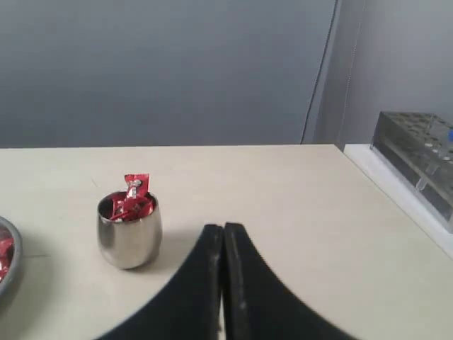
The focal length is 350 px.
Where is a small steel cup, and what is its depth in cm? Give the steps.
Pixel: (129, 244)
Endpoints: (98, 230), (161, 230)
Size in pixels = 161 - 98 = 63 px
True size ≈ 7.0 cm
Distance = focal length · true size / size in pixels = 350 · 7.0 / 63 = 38.9 cm
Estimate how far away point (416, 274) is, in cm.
43.5
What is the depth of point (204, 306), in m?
0.07
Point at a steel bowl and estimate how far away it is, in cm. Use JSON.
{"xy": [13, 272], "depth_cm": 35.3}
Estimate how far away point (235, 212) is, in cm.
52.3
